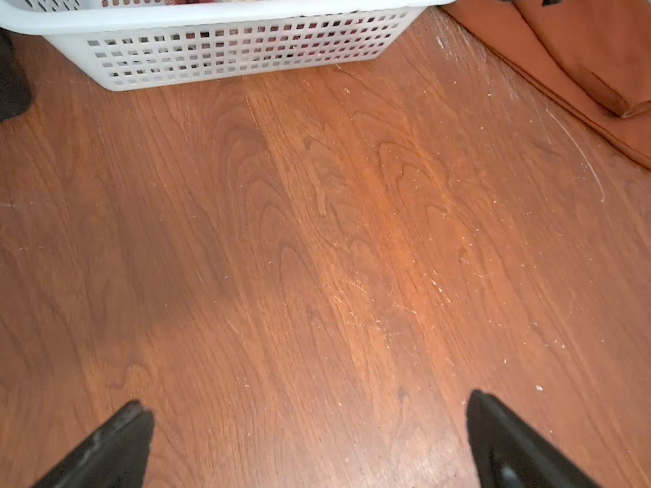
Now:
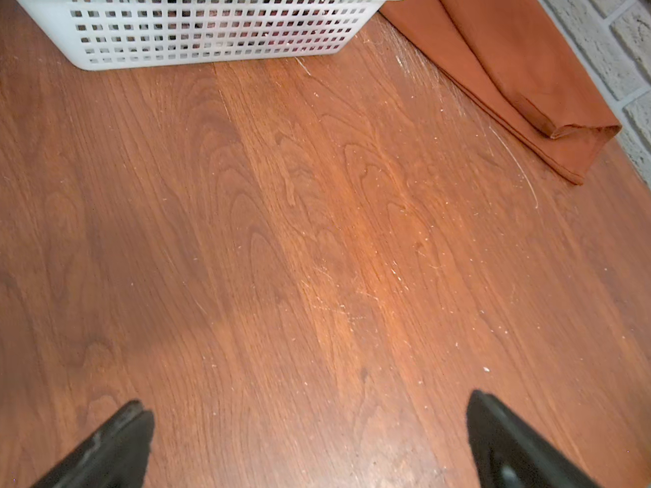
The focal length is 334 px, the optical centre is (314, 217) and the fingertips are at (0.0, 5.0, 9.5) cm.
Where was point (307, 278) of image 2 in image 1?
[340, 293]
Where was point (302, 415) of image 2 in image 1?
[337, 437]
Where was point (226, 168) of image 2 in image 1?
[254, 179]
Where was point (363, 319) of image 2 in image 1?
[401, 335]
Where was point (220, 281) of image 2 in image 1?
[251, 299]
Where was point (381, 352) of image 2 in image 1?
[420, 371]
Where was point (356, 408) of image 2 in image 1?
[393, 430]
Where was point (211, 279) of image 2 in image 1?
[242, 297]
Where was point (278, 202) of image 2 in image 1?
[308, 212]
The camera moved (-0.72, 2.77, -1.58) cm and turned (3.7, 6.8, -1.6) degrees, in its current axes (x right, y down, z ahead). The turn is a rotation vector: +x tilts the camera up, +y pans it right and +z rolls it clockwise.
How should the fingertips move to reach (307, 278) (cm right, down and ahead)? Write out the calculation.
In image 1: (340, 293)
Lens distortion: small
With the camera's turn undone = (340, 293) rotated by (-3.7, -6.8, 1.6) degrees = (298, 316)
Shift in y = 316 − 278 = 38 px
Pixels from centre = 316 − 217 = 99 px
Depth = (focal length × move down − pixels from centre × move ahead) / shift = (334 × 2.77 − 99 × (-1.58)) / 38 = (925.18 − (-156.42)) / 38 = 1081.6 / 38 = 28.5 cm
Right of the camera ≈ -0.5 cm
Down from the camera ≈ 4.9 cm
From the fingertips = (right, down, depth) − fingertips = (-0.5, 4.9, 28.5) − (0.0, 5.0, 9.5) = (-0.5, -0.1, 19.0) cm
If I closed now, would that point be between the fingertips? no
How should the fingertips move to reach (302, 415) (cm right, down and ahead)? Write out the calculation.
In image 1: (337, 437)
Lens distortion: small
With the camera's turn undone = (337, 437) rotated by (-3.7, -6.8, 1.6) degrees = (291, 469)
Shift in y = 469 − 415 = 54 px
Pixels from centre = 469 − 217 = 252 px
Depth = (focal length × move down − pixels from centre × move ahead) / shift = (334 × 2.77 − 252 × (-1.58)) / 54 = (925.18 − (-398.16)) / 54 = 1323.34 / 54 = 24.5 cm
Right of the camera ≈ -0.8 cm
Down from the camera ≈ 13.7 cm
From the fingertips = (right, down, depth) − fingertips = (-0.8, 13.7, 24.5) − (0.0, 5.0, 9.5) = (-0.8, 8.7, 15.0) cm
If I closed now, would that point be between the fingertips? no
